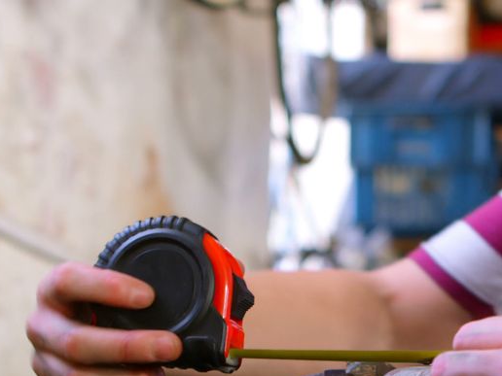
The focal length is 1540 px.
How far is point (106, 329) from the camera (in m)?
0.852
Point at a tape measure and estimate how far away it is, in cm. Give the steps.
Location: (201, 298)
Edge pixels: (100, 254), (432, 360)
Apparent span = sqrt((432 - 100)**2 + (360 - 254)**2) = 349 px
Physical span ~ 18.7 cm
Distance = focal length * physical span / apparent span = 1540 * 18.7 / 349 = 82.5 cm
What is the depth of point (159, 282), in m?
0.831
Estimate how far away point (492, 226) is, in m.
1.136
